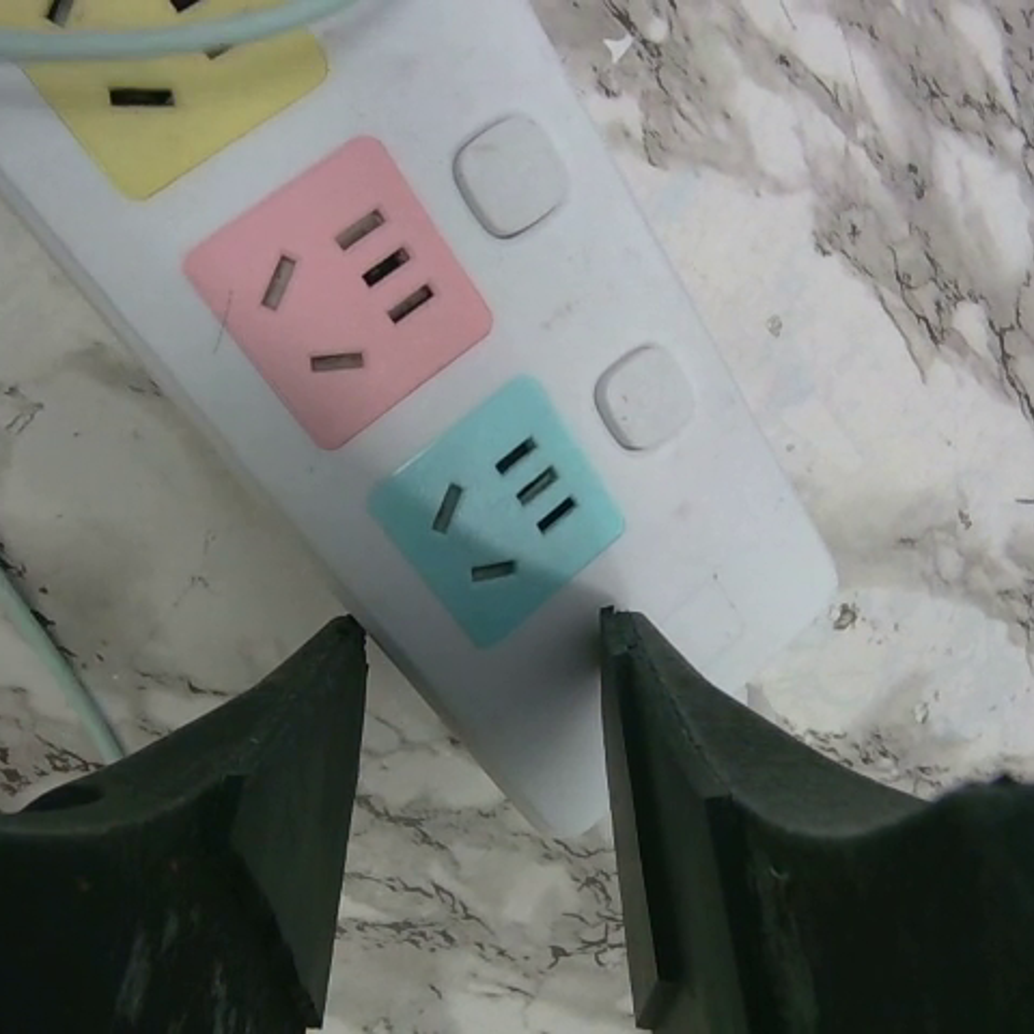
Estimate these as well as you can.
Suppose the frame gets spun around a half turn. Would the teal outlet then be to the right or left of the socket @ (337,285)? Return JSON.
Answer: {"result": "left"}
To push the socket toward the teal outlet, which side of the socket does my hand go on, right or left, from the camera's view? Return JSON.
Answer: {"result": "left"}
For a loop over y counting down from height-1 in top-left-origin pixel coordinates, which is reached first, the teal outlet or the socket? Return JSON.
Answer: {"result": "the teal outlet"}
